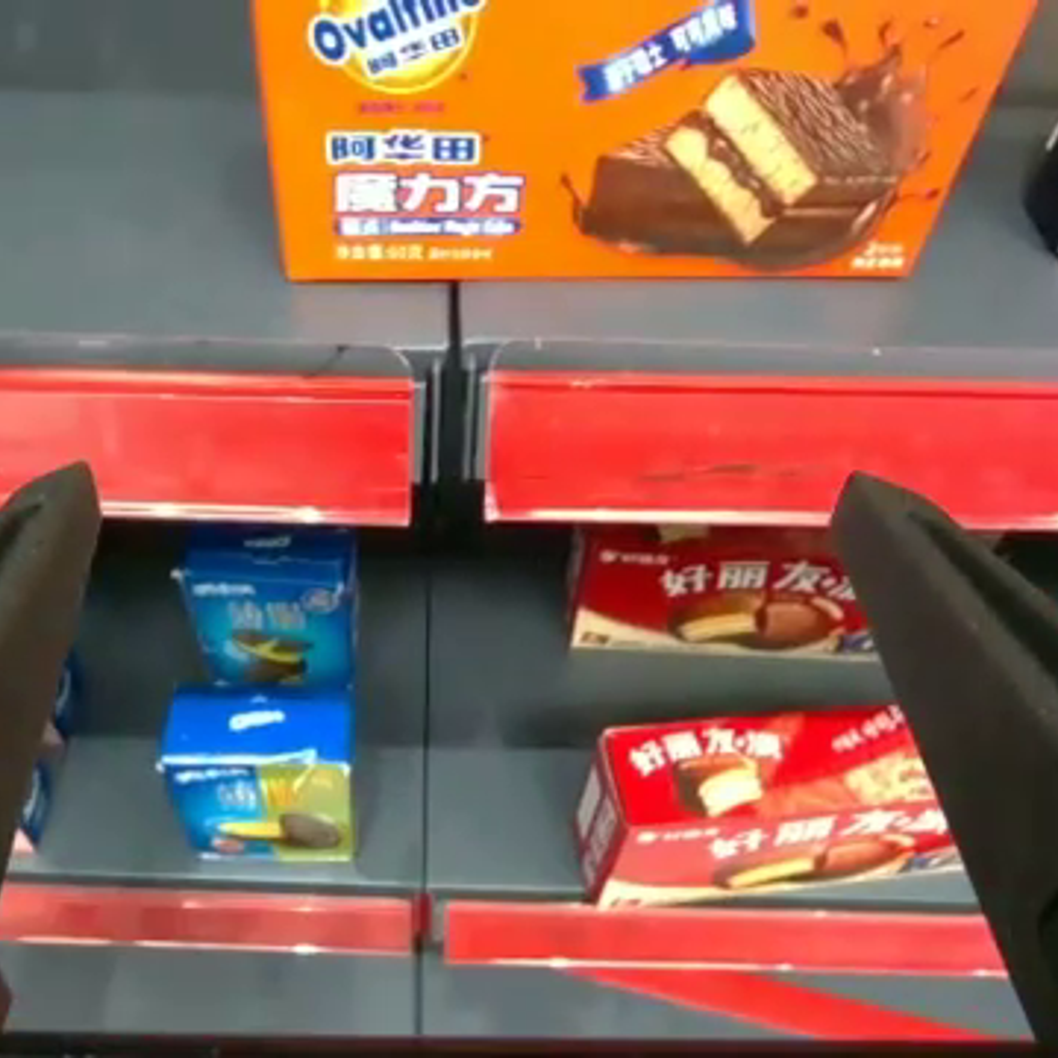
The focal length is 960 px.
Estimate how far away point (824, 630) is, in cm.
60.2
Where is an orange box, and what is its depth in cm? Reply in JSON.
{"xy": [515, 136], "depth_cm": 23.5}
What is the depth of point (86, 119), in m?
0.33
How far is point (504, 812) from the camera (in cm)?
55.4
